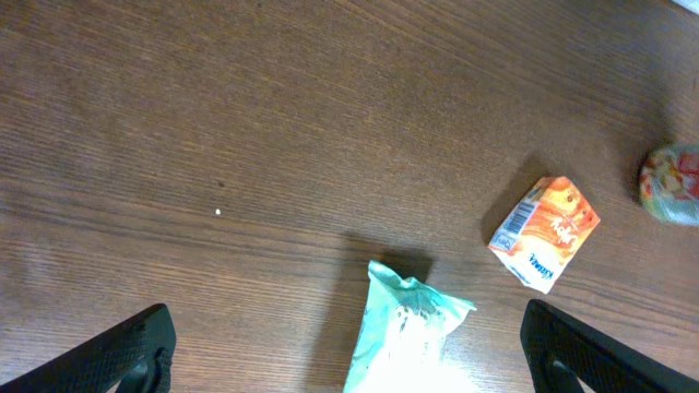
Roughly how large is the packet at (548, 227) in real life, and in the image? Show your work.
Actual size ≈ 8.0 cm
Endpoints: (513, 272), (578, 190)
Apparent size = √((578 - 513)² + (272 - 190)²) = 105 px
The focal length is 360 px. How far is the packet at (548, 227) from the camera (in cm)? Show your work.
Distance = focal length · actual size / apparent size = 360 · 8.0 / 105 = 27.4 cm
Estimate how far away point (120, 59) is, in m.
0.188
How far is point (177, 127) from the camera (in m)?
0.200
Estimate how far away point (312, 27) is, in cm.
21.5
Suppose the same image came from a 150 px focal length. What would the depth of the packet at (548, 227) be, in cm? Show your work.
Distance = focal length · actual size / apparent size = 150 · 8.0 / 105 = 11.4 cm
